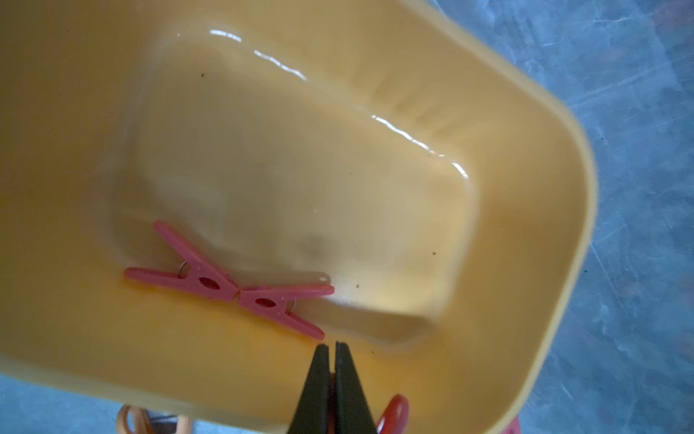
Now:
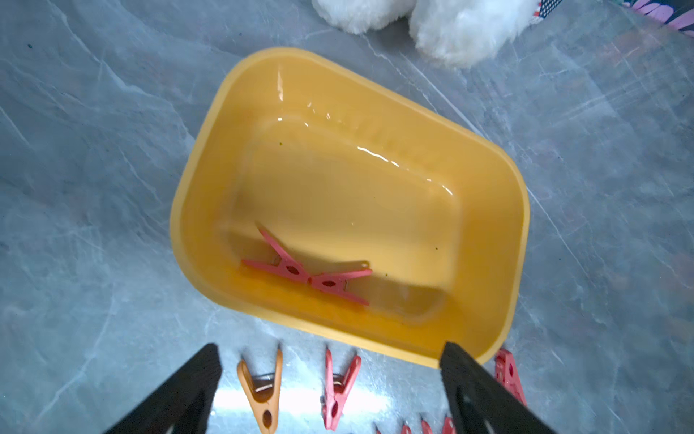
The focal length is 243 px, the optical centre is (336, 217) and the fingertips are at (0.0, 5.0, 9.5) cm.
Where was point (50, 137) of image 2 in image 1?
out of view
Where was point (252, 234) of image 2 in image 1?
[149, 221]
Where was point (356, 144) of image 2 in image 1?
[326, 86]
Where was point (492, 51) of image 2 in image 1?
out of view
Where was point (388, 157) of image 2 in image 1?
[375, 110]
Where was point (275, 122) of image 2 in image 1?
[194, 34]
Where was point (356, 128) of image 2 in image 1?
[329, 59]
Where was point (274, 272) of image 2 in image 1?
[177, 287]
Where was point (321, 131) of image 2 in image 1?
[270, 58]
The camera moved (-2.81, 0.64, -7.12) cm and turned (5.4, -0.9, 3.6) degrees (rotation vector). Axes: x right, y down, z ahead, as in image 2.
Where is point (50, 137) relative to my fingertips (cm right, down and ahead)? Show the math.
Match in image 1: out of view, so can't triangulate
Estimated depth ~ 18.4 cm
Right of the camera ~ -21.8 cm
Down from the camera ~ -5.8 cm
Offset = (right, down, depth) - fingertips = (-21.8, -5.8, 18.4) - (0.0, 5.0, 9.5) = (-21.8, -10.8, 8.9) cm
Between the fingers? no
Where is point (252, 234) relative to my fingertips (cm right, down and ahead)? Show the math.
Match in image 1: (149, 221)
Lens distortion: small
Without the rotation = (149, 221) rotated by (-5.4, 0.9, -3.6) degrees = (155, 255)
Parallax in x = 155 - 252 = -97 px
Pixels from centre = 155 - 336 = -181 px
Depth = (focal length * move right - pixels from centre * move ahead) / parallax = (243 * (-2.81) - (-181) * (-7.12)) / (-97) = (-682.83 - 1288.72) / (-97) = -1971.55 / (-97) = 20.3 cm
Right of the camera = (x - centre x) * depth / focal length = (252 - 336) * 20.3 / 243 = -7.0 cm
Down from the camera = (y - centre y) * depth / focal length = (234 - 217) * 20.3 / 243 = 1.4 cm
Offset = (right, down, depth) - fingertips = (-7.0, 1.4, 20.3) - (0.0, 5.0, 9.5) = (-7.0, -3.6, 10.8) cm
Between the fingers? no
